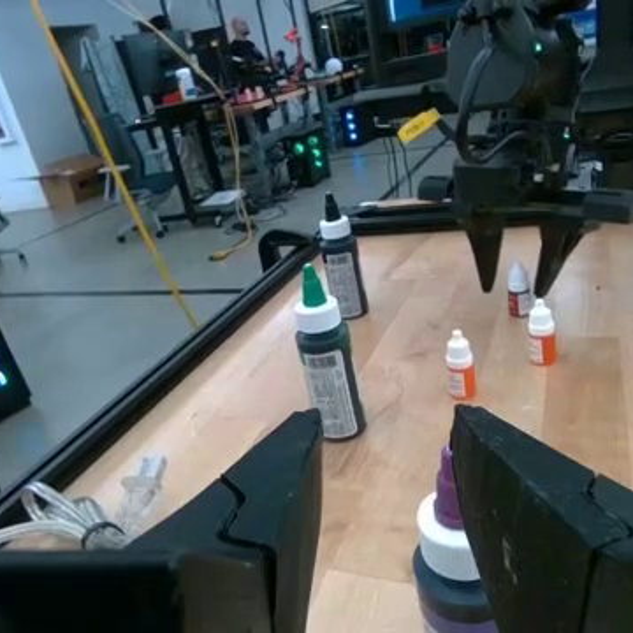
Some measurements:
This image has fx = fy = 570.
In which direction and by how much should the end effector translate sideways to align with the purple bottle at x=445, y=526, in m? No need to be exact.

right: 0.03

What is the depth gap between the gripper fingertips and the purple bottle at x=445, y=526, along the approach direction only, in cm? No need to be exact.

8

